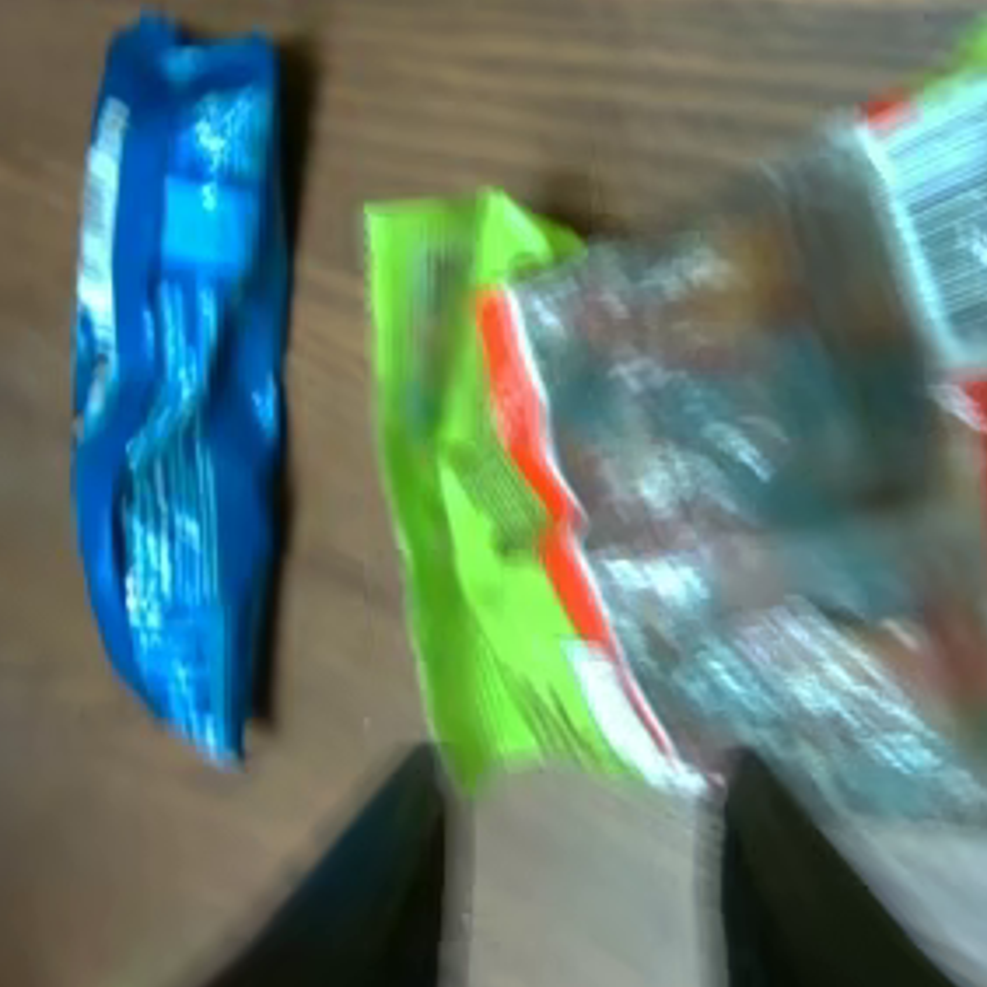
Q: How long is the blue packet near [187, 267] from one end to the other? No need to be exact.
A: about 0.17 metres
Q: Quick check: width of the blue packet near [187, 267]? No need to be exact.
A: about 0.05 metres
